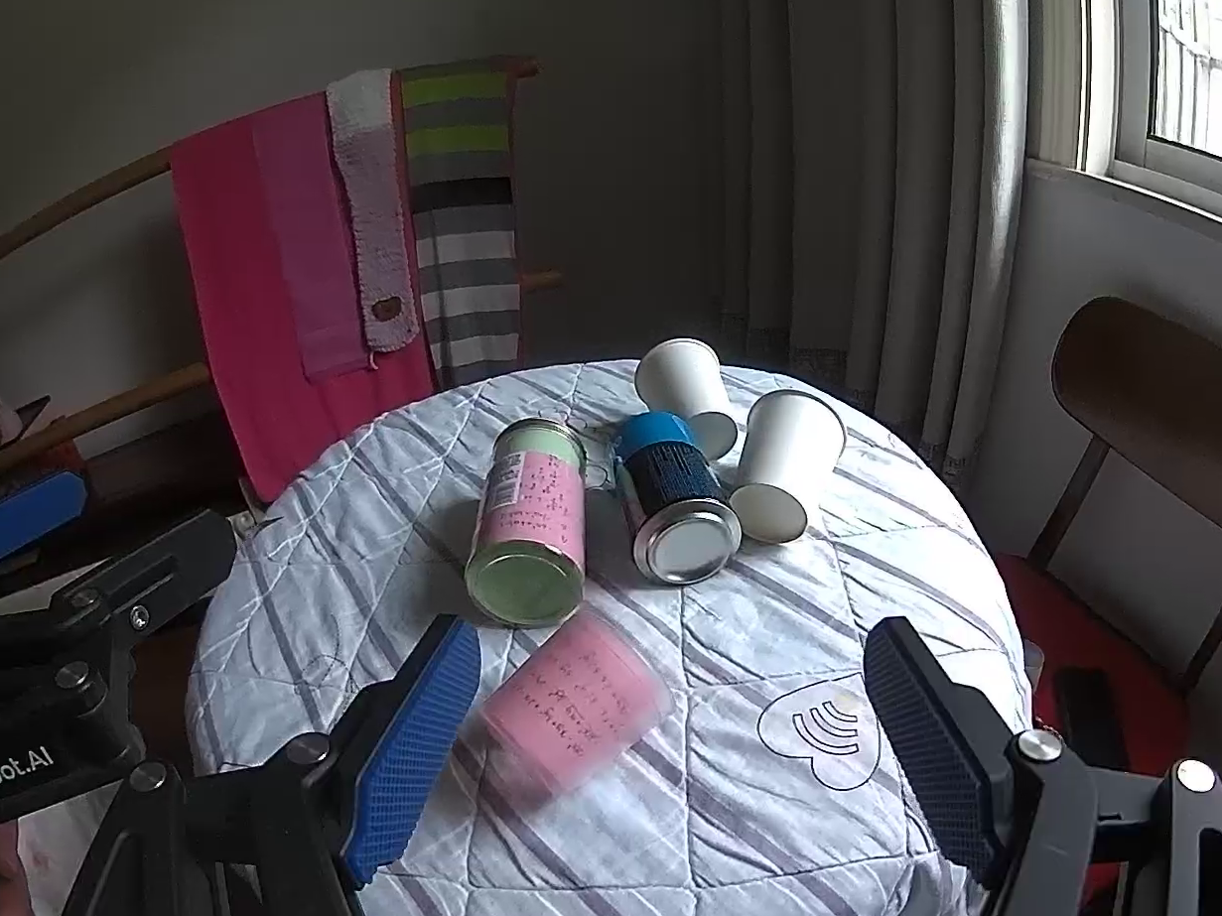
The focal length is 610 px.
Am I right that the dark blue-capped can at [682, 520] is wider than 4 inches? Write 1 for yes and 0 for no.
0
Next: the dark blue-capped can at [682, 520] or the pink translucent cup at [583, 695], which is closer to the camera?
the pink translucent cup
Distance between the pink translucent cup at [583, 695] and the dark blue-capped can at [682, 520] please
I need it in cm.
~13.0 centimeters
